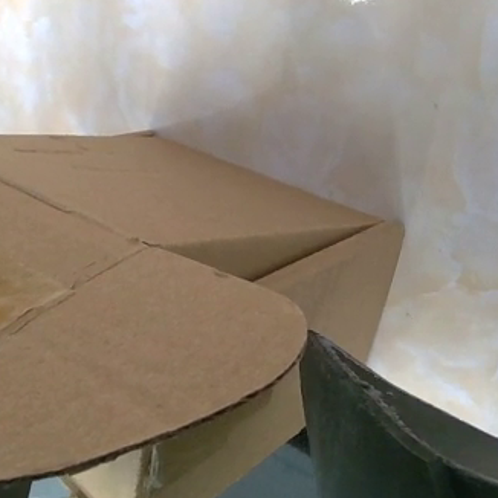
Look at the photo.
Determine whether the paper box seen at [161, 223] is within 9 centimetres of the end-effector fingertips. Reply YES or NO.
YES
